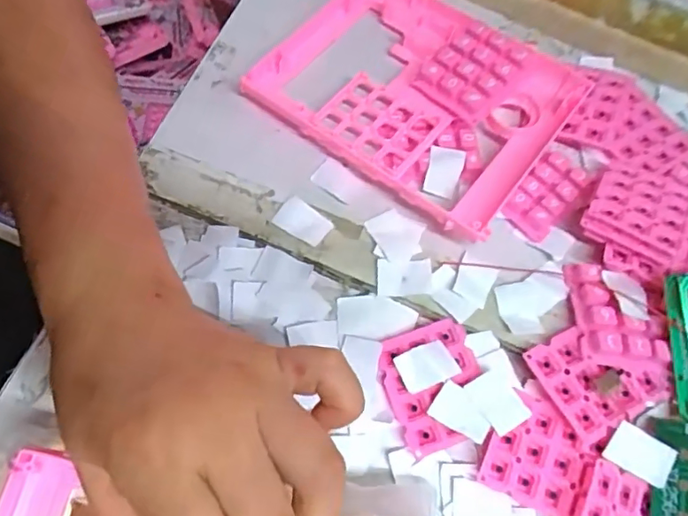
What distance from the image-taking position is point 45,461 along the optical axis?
0.762ft

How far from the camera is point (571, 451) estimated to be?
28.0cm

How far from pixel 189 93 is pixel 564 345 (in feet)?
0.863

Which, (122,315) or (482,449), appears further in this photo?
(482,449)

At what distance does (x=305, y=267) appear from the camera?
309 mm

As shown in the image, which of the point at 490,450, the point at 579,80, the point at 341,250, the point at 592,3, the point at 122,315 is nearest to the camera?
the point at 122,315

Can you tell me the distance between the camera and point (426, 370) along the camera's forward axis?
28.5 centimetres

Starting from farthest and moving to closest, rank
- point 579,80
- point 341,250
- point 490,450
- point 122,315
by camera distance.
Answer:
point 579,80 > point 341,250 > point 490,450 > point 122,315

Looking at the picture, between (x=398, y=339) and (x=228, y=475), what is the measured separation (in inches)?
5.38

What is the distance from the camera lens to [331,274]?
0.309m

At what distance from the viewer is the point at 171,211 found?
314 millimetres

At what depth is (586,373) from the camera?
0.945 feet

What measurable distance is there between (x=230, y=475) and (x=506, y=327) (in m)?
0.178

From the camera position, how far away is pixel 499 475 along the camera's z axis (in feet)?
0.901

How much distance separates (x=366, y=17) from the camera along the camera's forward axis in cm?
37.2

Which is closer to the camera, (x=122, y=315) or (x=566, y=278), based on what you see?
(x=122, y=315)

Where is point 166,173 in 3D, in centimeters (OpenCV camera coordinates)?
(-10.2, -4.8, 31.8)

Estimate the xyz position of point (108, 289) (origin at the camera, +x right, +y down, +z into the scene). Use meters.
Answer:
(-0.096, 0.013, 0.224)

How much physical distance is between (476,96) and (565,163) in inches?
2.55

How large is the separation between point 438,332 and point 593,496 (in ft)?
0.339

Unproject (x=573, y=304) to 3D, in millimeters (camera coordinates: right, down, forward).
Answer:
(122, 25, 305)

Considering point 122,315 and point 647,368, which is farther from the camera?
point 647,368

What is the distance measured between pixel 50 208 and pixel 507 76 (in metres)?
0.254
